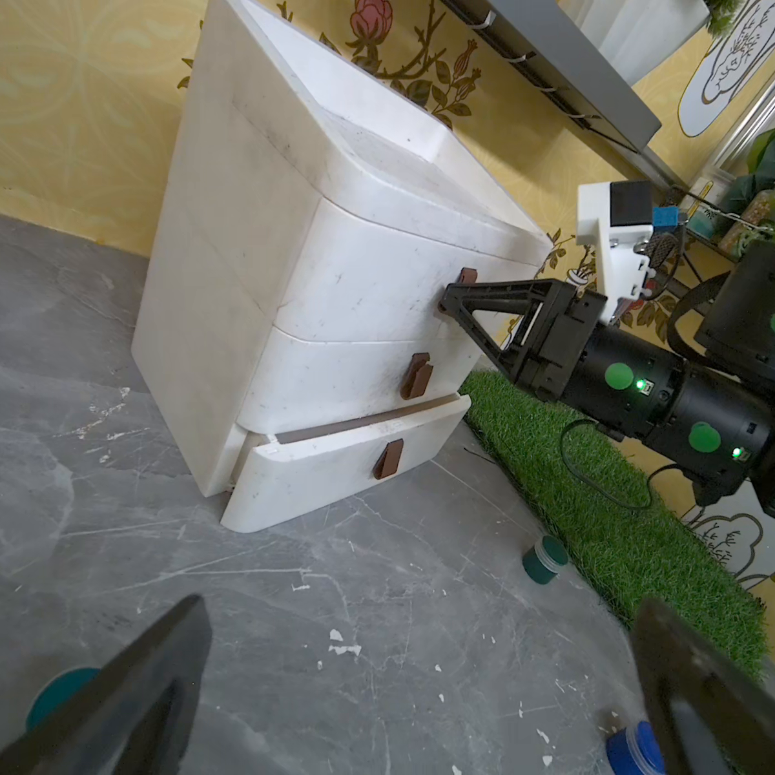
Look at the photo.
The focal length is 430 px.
(1) camera image wise should i go up or down to be aiming at the blue can at pixel (632, 749)
[1] down [2] up
Solution: [1]
(2) Euclidean distance, fingertips → the drawer at pixel (296, 475)?
[1] 14.7 centimetres [2] 9.4 centimetres [3] 23.1 centimetres [4] 6.0 centimetres
Solution: [3]
(3) Still short of the blue can at pixel (632, 749) after the jaws advance 17 centimetres straight ahead?
[1] No [2] Yes
Solution: [1]
